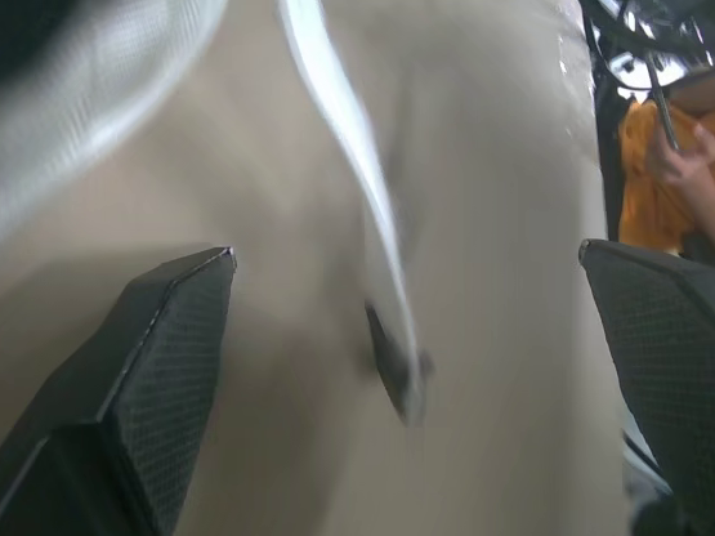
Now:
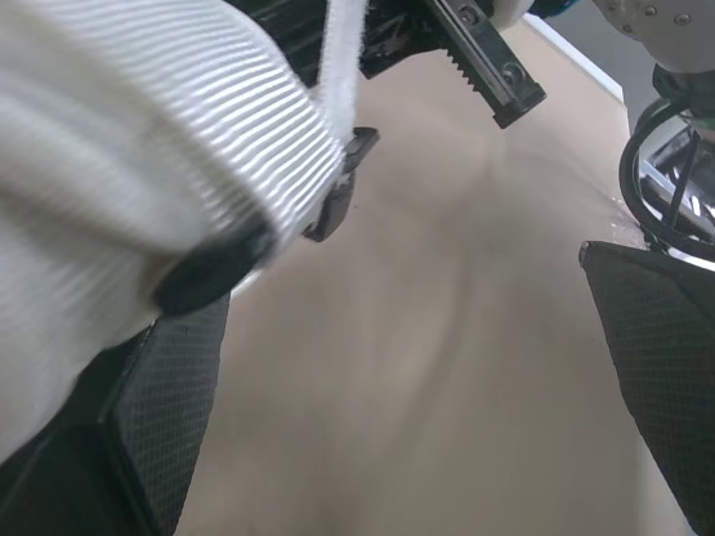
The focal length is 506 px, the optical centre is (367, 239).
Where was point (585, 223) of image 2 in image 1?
[532, 33]
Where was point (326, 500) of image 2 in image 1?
[270, 351]
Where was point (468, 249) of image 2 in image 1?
[408, 64]
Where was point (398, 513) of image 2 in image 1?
[351, 353]
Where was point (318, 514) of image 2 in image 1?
[263, 367]
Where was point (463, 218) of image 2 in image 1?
[400, 28]
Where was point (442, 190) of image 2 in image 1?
out of view
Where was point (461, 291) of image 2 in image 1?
[403, 112]
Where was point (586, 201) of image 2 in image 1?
[532, 10]
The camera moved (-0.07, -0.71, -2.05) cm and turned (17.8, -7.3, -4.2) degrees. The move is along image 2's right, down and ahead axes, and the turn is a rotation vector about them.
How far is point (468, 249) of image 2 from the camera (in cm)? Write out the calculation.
Match in image 1: (408, 64)
Lens distortion: small
With the camera's turn undone = (408, 64) rotated by (-17.8, 7.3, 4.2) degrees = (477, 232)
Parallax in y = 232 - 249 = -17 px
Pixels from centre = 232 - 239 = -7 px
Depth = (focal length · move down - pixels from centre · move ahead) / parallax = (506 · (-0.71) - (-7) · (-2.05)) / (-17) = (-359.26 - 14.35) / (-17) = -373.61 / (-17) = 22.0 cm
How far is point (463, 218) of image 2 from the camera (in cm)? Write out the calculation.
Match in image 1: (400, 28)
Lens distortion: small
With the camera's turn undone = (400, 28) rotated by (-17.8, 7.3, 4.2) degrees = (470, 199)
Parallax in y = 199 - 218 = -19 px
Pixels from centre = 199 - 239 = -40 px
Depth = (focal length · move down - pixels from centre · move ahead) / parallax = (506 · (-0.71) - (-40) · (-2.05)) / (-19) = (-359.26 - 82) / (-19) = -441.26 / (-19) = 23.2 cm
